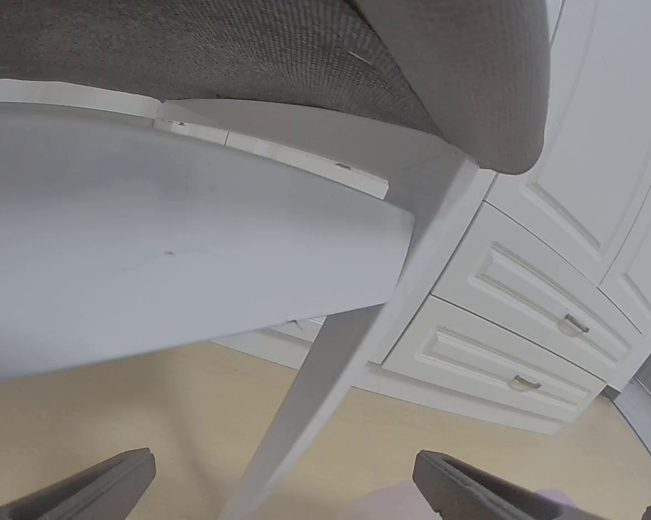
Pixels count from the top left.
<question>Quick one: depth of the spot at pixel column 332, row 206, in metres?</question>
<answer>0.076 metres</answer>
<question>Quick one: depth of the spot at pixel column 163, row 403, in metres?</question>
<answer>0.361 metres</answer>
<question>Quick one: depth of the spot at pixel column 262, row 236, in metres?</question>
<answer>0.061 metres</answer>
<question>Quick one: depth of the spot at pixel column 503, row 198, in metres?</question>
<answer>0.450 metres</answer>
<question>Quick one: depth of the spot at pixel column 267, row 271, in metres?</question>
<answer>0.065 metres</answer>
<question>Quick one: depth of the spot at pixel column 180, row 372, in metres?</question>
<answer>0.431 metres</answer>
